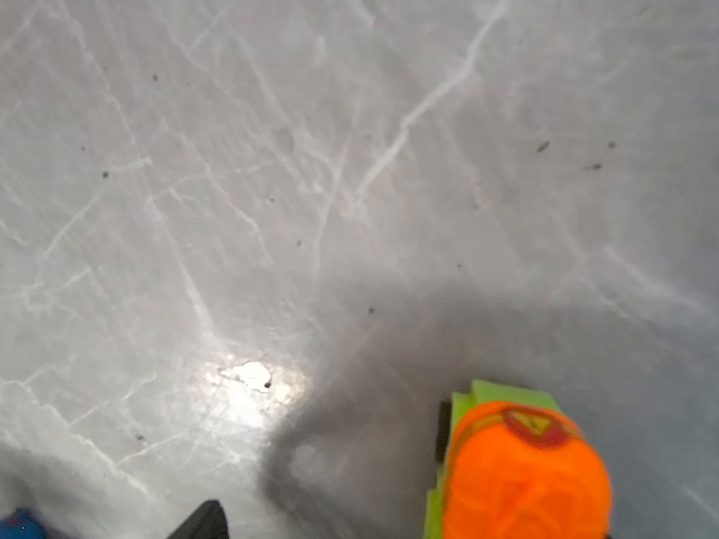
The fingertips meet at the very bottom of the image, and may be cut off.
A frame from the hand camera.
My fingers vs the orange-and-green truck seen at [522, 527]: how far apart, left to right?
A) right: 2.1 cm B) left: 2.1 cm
A
